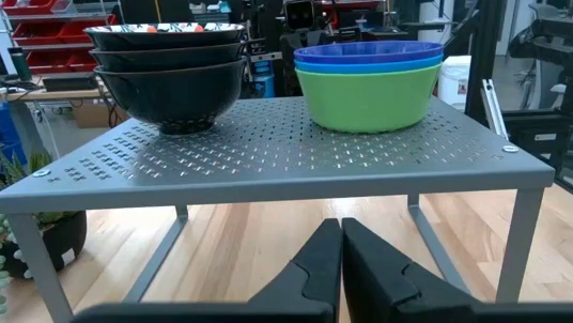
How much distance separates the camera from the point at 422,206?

17.7 inches

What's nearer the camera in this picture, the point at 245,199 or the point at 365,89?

The point at 245,199

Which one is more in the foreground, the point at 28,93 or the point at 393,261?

The point at 393,261

